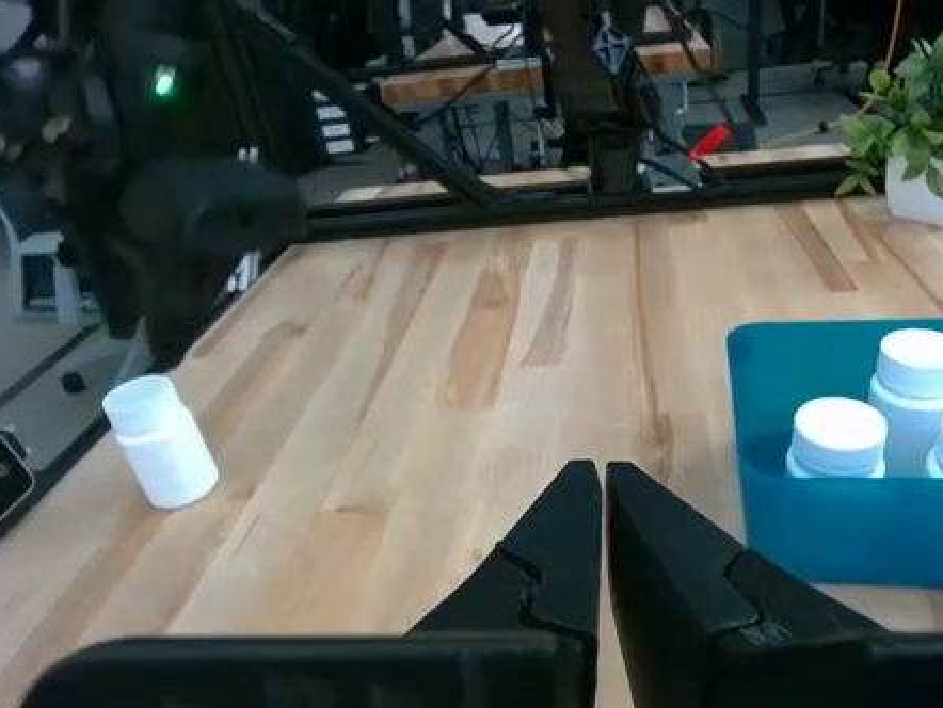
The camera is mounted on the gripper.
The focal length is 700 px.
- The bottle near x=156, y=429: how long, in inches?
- 3.1 inches
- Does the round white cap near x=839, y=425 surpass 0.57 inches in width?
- yes
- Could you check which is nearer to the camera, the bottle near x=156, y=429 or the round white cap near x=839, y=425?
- the round white cap
